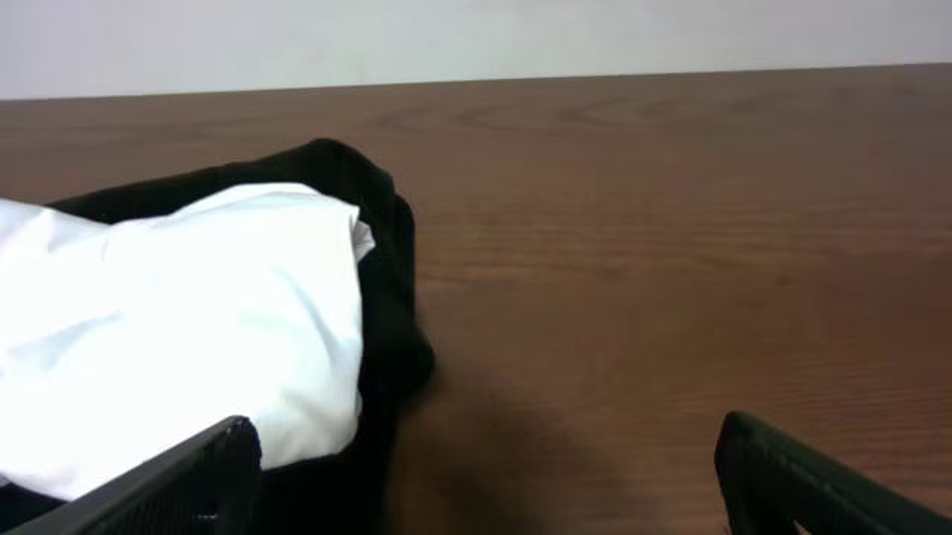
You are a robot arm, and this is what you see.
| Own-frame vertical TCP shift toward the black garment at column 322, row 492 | down |
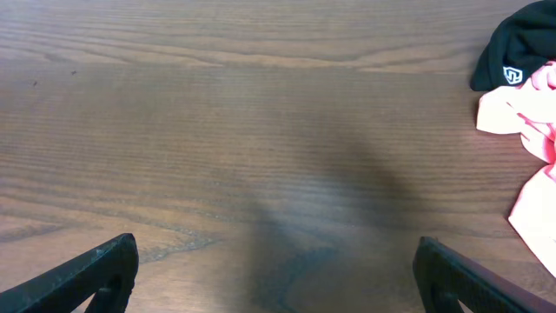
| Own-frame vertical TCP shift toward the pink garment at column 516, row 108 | up |
